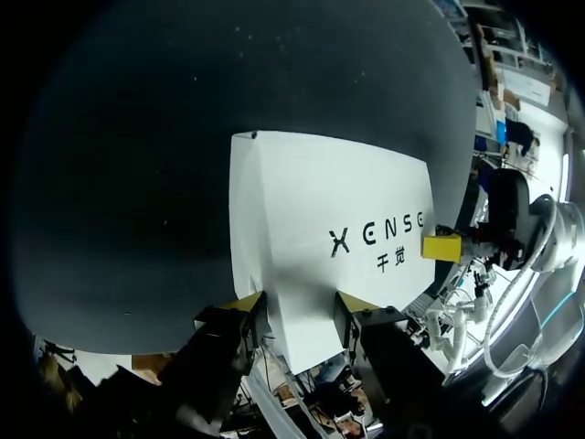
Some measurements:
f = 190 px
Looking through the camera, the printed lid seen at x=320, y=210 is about 11.0 centimetres away.
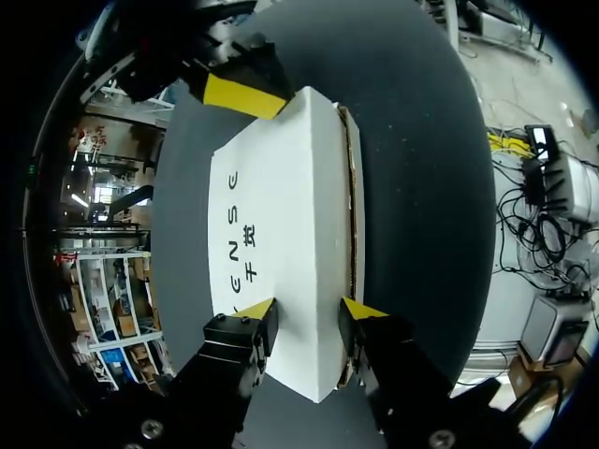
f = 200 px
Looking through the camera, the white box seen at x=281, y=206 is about 11.2 centimetres away.
